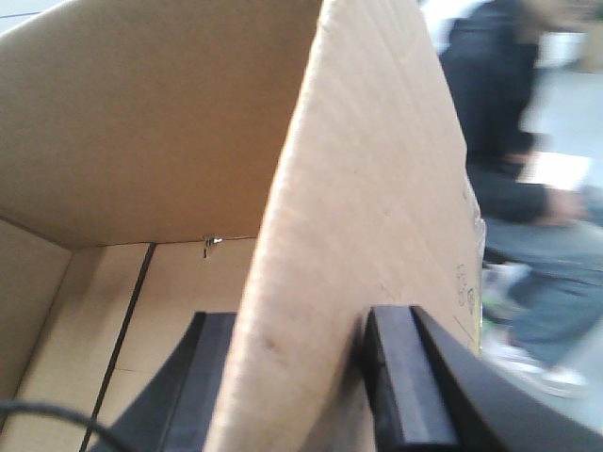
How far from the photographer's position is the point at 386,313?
0.334 ft

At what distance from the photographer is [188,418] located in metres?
0.074

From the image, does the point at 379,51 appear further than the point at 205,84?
No

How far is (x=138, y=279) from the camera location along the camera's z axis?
1.402 ft

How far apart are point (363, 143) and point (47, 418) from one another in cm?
39.3

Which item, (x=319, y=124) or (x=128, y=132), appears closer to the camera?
(x=319, y=124)

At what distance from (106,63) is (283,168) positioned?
0.542ft

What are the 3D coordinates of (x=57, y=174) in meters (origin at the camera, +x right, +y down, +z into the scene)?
(-0.179, -0.026, 0.350)

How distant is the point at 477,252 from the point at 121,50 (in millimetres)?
218

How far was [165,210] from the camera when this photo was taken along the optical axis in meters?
0.366

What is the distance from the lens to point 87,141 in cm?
30.0

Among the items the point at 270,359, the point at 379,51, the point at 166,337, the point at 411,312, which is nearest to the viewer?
the point at 270,359

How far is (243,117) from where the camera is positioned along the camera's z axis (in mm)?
254

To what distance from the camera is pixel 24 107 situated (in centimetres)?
27.2

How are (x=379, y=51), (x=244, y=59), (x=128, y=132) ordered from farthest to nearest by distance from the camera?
(x=128, y=132)
(x=244, y=59)
(x=379, y=51)

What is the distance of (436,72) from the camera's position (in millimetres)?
206

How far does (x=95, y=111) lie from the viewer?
0.866 feet

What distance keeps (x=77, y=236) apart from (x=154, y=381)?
1.296ft

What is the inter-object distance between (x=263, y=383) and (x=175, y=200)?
0.287 metres

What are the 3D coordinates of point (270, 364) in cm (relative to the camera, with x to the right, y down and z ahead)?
(-0.5, 2.7, 8.1)

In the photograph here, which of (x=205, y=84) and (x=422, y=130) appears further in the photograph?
(x=205, y=84)

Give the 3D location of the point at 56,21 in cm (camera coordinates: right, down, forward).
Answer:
(-10.8, -8.3, 21.0)
